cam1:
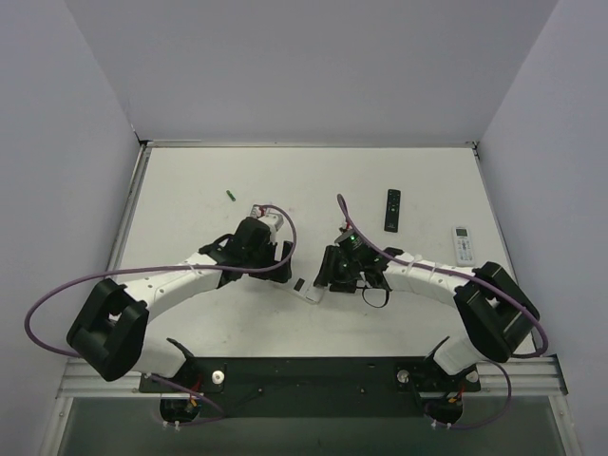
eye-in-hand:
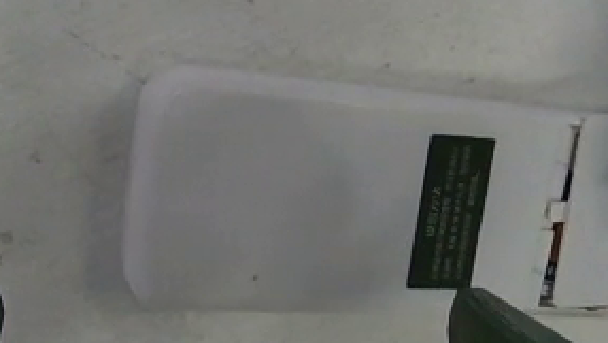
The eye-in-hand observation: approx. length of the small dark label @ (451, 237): 4 centimeters.
